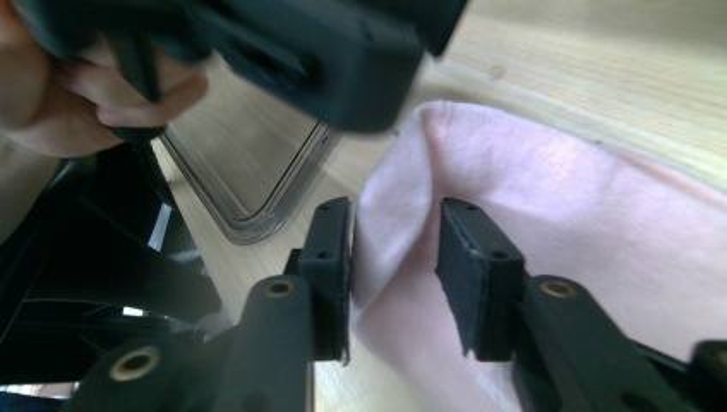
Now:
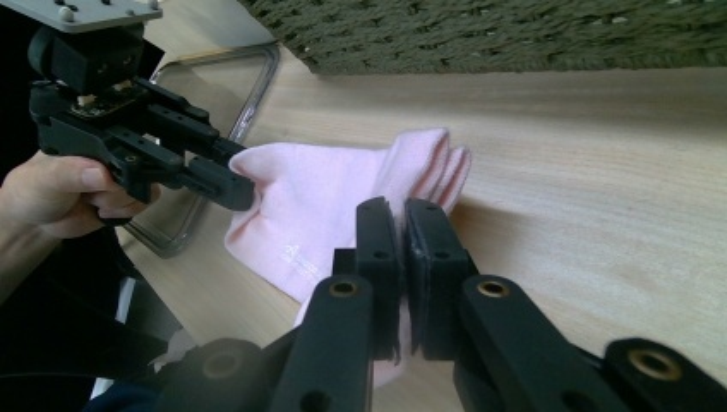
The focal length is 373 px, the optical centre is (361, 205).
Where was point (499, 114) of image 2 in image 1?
out of view
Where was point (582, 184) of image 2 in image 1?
out of view
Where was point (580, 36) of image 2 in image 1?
out of view
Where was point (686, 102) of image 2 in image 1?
out of view
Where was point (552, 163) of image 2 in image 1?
out of view
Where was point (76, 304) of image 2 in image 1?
[115, 230]
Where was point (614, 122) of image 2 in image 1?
out of view
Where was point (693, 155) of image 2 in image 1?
out of view
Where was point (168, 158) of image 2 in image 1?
moved
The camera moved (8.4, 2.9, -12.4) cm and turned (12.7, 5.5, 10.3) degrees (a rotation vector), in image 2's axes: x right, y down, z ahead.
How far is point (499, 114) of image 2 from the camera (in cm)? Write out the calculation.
Match in image 1: out of view, so can't triangulate
Depth: about 16.6 cm
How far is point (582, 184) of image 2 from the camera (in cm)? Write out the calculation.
Match in image 1: out of view, so can't triangulate
Depth: about 13.4 cm
